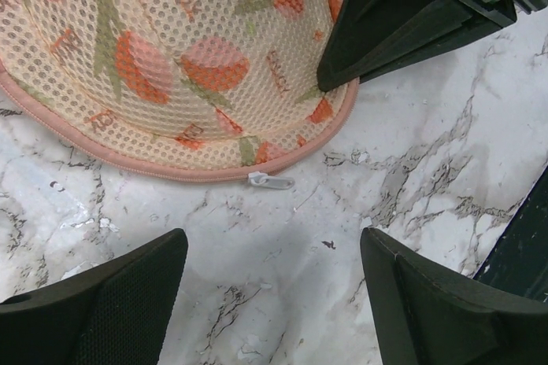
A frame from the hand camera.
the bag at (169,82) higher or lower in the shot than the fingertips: Higher.
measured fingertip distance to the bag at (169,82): 79 millimetres.
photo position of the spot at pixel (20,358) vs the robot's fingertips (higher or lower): Lower.
